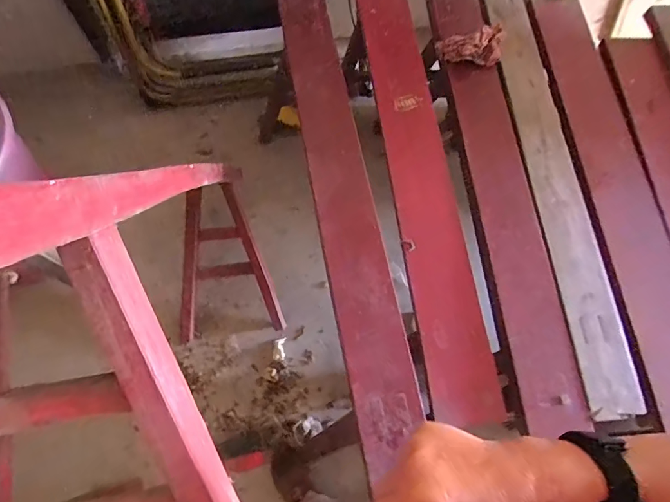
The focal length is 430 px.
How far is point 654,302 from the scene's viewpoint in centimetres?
92.2

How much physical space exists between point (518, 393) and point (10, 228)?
0.805 metres

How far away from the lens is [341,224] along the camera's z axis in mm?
862

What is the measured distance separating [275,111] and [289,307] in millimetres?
669

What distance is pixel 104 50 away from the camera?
1.455 meters

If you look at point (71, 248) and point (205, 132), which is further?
point (205, 132)

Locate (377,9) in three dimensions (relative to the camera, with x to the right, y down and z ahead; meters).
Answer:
(0.118, -0.669, 1.195)

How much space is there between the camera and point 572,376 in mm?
780

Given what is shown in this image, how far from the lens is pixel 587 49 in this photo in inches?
46.09

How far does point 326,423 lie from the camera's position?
3.825ft

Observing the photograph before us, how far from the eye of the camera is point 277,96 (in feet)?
4.757

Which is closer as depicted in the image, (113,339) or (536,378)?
(113,339)

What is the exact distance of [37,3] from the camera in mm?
1364

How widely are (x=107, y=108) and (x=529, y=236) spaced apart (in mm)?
1462

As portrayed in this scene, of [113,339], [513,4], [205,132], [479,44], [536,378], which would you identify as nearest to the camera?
[113,339]

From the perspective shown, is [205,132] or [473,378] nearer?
[473,378]

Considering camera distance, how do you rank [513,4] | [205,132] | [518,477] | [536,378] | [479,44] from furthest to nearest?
[205,132] > [513,4] > [479,44] > [536,378] > [518,477]

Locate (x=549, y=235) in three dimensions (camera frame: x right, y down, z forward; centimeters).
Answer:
(46.0, -3.4, 92.7)

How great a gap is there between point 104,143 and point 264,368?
1.036 meters

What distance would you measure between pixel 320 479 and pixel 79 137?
141.1cm

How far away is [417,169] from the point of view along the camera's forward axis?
89.8 cm

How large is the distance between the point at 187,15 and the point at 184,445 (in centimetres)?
130.5

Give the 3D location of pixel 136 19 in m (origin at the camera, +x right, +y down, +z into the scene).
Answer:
(-0.581, -0.677, 1.263)
